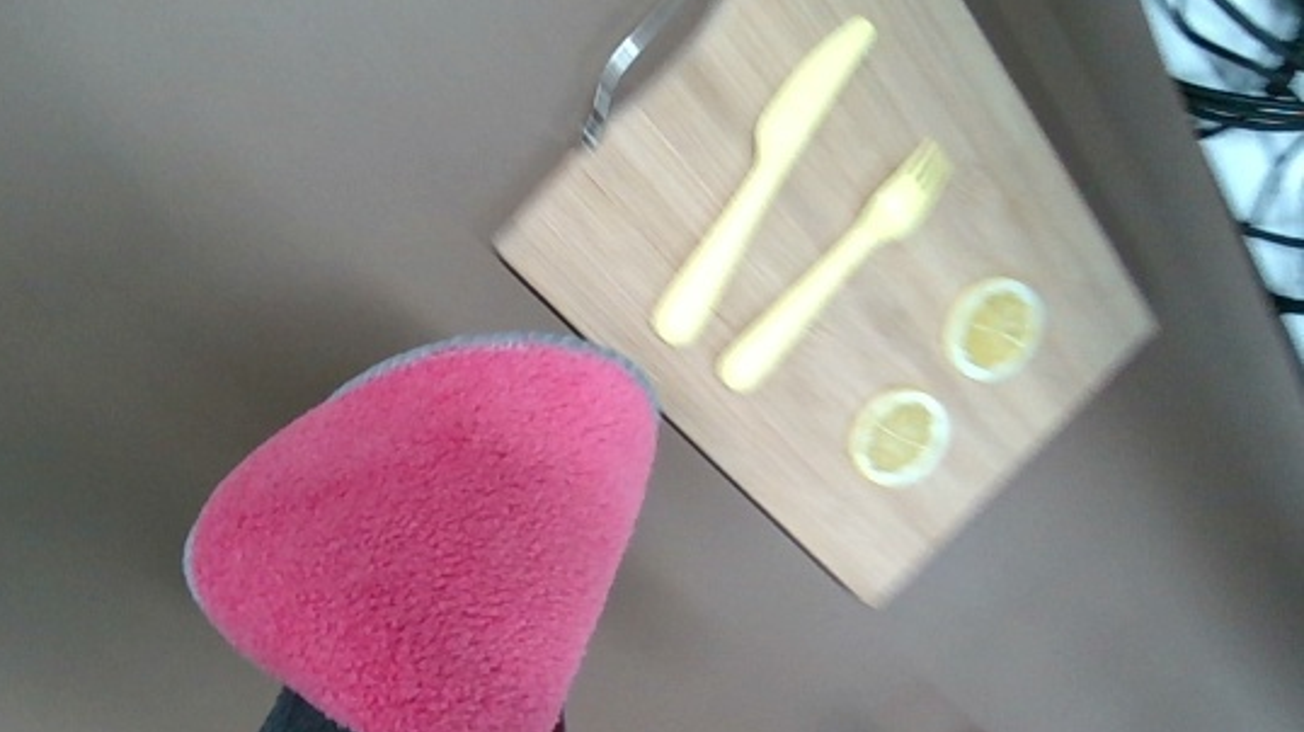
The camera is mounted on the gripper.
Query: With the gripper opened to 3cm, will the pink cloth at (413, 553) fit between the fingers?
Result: no
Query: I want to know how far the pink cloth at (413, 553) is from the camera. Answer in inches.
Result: 6.5in
